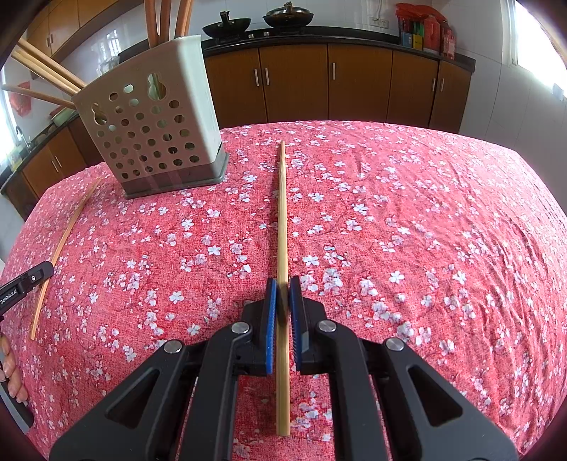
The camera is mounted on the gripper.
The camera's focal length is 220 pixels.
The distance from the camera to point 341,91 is 109.3 cm.
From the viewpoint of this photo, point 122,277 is 14.2 cm away.
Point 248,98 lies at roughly 110.3 cm from the camera.
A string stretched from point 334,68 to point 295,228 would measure 126.6 cm.
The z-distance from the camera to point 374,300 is 12.0 cm.
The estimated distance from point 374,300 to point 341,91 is 134.2 cm.
